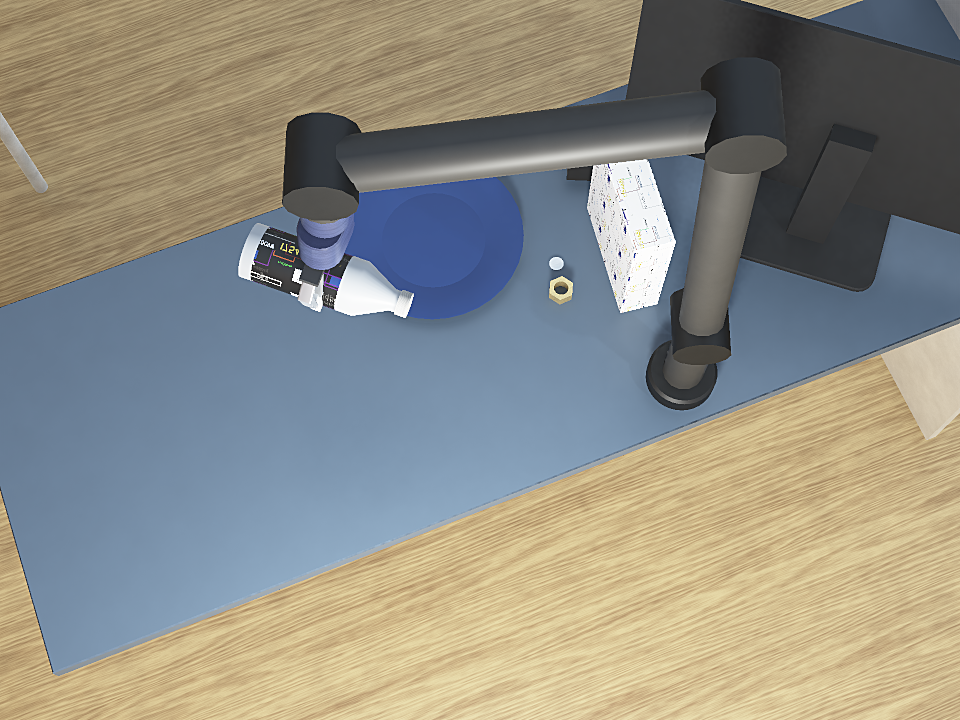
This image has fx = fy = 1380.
Query: How far away does the box at (631, 231) sit from the point where this was shot?
A: 0.95m
B: 0.51m
C: 0.27m
D: 1.77m
Result: D
Query: Am I right that the plate at (441, 242) is closer to the camera than the surface at (410, 63), or not?
A: No
B: Yes
Result: B
Query: 3m: is the monitor at (837, 130) farther than that from the camera?
A: Yes
B: No
Result: B
Query: How much more distant than the surface at (450, 286) is the surface at (507, 106)?
A: 0.62m
B: 1.06m
Result: B
